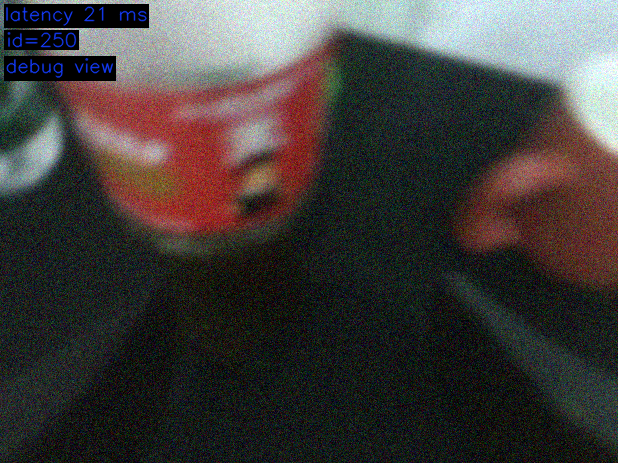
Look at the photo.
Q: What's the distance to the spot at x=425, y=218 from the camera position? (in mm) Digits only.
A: 220
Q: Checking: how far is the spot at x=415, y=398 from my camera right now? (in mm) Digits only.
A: 179
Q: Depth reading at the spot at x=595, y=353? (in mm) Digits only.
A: 188
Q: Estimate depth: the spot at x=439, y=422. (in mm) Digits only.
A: 174
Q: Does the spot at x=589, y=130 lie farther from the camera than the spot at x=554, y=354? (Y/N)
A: Y
